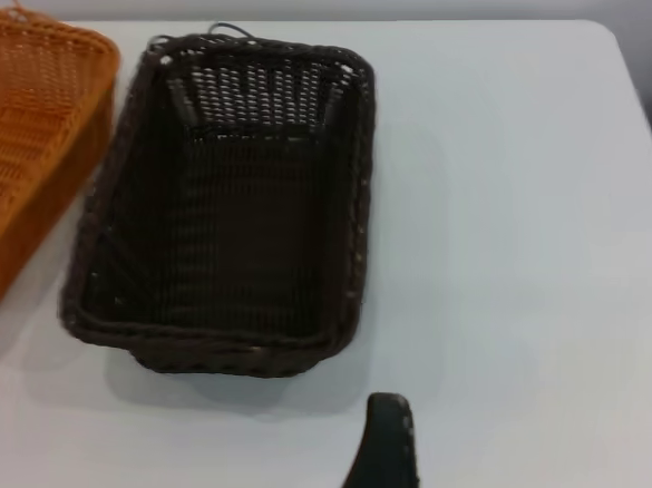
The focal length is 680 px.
How far back from the lens is the black basket located at column 236, row 205 in centimetres? No need to be exact.
Answer: Roughly 59 centimetres.
Tell me: the spot at column 251, row 437 or the spot at column 167, row 169, which is nearer the camera?
Answer: The spot at column 251, row 437.
Depth reading at the spot at column 35, row 265 in centimetres? No need to be exact.
Answer: Roughly 56 centimetres.
